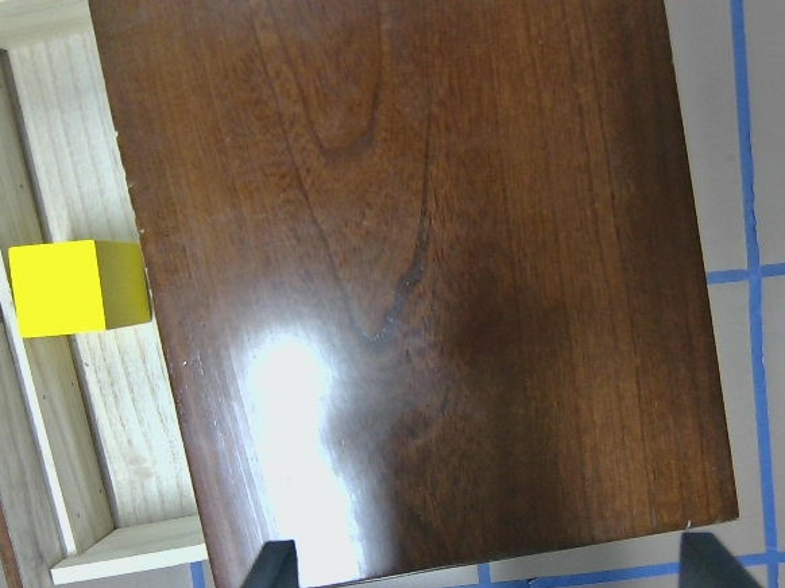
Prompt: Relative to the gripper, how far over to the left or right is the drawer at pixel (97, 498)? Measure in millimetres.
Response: Left by 224 millimeters.

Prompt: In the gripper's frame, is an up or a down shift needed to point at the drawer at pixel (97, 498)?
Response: Down.

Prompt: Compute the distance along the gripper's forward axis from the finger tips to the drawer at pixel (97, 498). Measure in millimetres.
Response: Roughly 224 millimeters.

